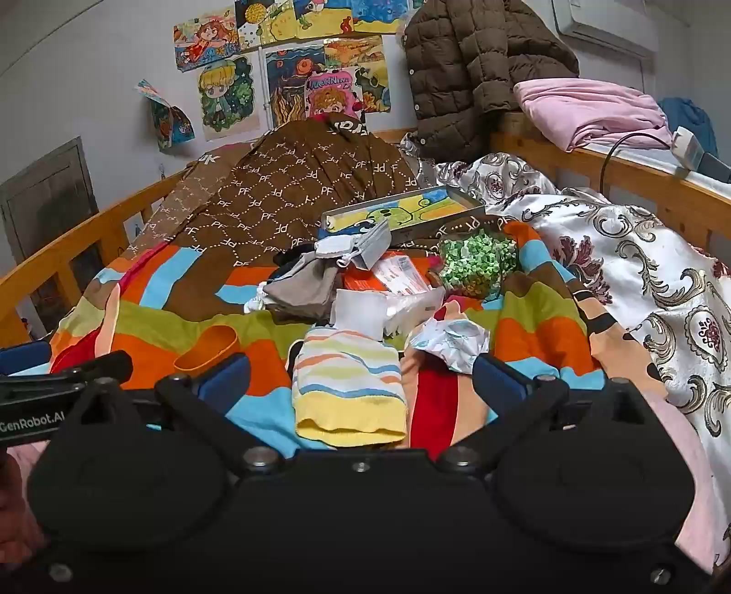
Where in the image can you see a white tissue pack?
(366,311)

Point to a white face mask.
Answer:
(361, 247)

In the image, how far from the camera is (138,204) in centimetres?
77.8

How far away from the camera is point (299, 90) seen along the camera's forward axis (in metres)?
1.357

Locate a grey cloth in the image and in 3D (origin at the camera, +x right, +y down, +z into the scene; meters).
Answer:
(302, 288), at (-0.096, 0.008, 0.511)

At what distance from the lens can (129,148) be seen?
52.48 inches

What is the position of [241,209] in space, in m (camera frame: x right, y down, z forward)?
(-0.331, -0.196, 0.857)

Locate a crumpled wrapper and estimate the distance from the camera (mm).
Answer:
(448,343), 396 mm

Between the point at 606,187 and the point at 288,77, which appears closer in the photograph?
the point at 606,187

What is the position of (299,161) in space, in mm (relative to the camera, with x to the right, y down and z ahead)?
(-216, -402, 1057)

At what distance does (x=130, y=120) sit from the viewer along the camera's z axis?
1.272 meters

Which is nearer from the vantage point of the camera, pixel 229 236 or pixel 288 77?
pixel 229 236

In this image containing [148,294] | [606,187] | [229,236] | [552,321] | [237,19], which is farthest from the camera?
[237,19]

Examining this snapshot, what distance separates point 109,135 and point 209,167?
0.871m

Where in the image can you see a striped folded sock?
[347,384]

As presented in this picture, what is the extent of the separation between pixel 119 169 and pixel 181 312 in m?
1.487

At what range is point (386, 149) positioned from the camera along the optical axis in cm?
104.6

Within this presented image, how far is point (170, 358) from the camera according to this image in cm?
39.7

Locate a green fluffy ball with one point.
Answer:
(478, 261)

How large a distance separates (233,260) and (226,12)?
1360mm

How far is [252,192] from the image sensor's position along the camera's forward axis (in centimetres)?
92.9

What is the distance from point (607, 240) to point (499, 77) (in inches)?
27.81

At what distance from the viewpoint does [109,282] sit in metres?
0.491
